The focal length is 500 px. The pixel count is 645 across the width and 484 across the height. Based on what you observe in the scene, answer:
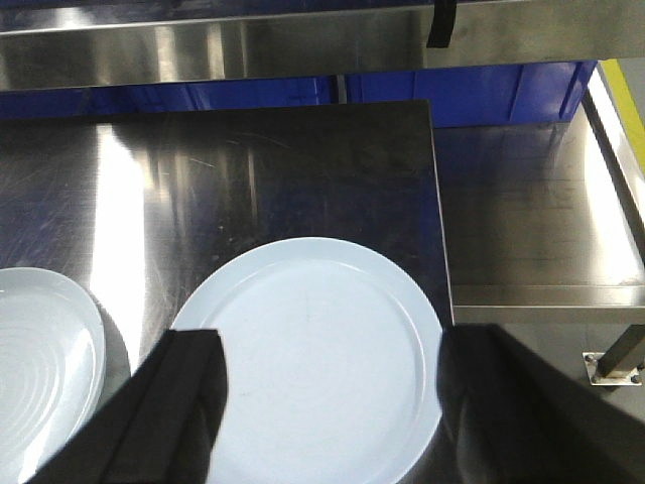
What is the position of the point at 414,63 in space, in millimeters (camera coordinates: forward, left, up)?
(437, -81, 139)

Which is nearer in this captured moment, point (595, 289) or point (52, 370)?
point (52, 370)

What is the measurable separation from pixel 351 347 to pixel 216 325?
9.7cm

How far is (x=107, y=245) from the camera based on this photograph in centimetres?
41.6

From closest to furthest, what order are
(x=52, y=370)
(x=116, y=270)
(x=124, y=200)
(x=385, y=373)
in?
(x=385, y=373)
(x=52, y=370)
(x=116, y=270)
(x=124, y=200)

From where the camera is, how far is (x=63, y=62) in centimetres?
44.6

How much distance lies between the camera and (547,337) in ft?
3.806

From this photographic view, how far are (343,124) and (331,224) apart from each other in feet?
0.391

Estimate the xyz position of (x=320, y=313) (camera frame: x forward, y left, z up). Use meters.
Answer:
(0.353, 0.000, -0.063)

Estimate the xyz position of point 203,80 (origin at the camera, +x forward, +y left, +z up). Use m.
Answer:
(0.458, 0.107, 0.130)

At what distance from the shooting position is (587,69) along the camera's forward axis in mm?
896

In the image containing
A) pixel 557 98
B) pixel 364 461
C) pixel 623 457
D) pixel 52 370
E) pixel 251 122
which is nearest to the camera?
pixel 623 457

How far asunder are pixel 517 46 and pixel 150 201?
1.107ft

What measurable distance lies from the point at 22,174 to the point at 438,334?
0.408 m

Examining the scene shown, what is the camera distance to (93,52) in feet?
1.438

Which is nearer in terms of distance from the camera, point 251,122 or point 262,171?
point 262,171

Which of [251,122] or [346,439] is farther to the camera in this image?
[251,122]

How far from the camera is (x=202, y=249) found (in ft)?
1.325

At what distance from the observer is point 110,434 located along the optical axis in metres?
0.077

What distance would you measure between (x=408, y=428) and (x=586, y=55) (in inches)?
13.18

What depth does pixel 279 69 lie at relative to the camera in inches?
17.51

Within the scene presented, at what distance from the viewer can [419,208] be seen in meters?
0.406

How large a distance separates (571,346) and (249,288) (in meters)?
1.010
